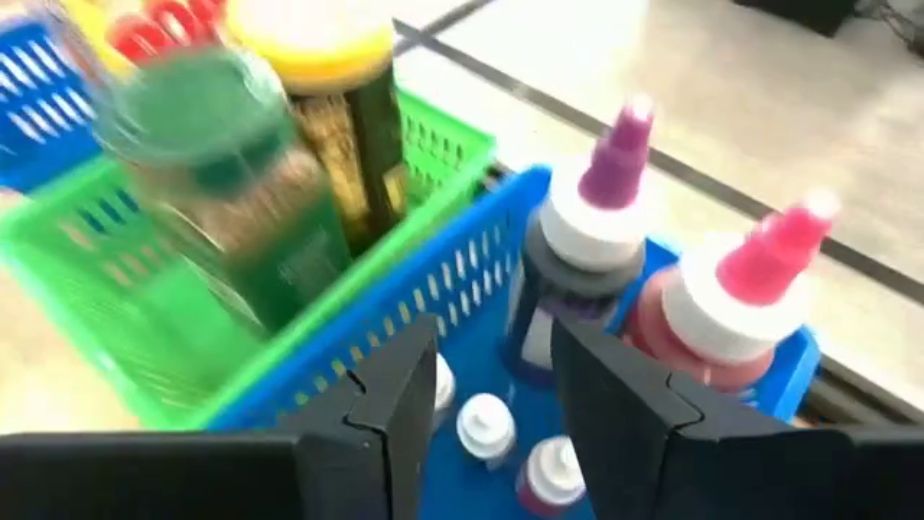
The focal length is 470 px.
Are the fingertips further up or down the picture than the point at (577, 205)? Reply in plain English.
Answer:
The fingertips are further down in the picture.
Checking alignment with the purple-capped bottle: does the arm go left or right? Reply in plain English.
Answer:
right
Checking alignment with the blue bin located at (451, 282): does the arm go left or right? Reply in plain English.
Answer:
left
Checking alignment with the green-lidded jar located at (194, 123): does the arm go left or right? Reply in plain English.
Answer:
left
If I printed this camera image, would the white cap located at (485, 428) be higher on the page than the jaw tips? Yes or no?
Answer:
No.
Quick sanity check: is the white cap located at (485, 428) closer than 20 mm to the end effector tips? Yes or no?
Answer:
No
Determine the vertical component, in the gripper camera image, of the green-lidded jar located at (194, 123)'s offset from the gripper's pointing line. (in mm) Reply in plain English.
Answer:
Shift 46 mm up to line up.
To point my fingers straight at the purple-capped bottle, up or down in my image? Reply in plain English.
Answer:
Shift up.
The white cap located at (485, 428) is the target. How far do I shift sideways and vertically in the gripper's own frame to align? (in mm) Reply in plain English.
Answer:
Go 3 mm left and 43 mm down.
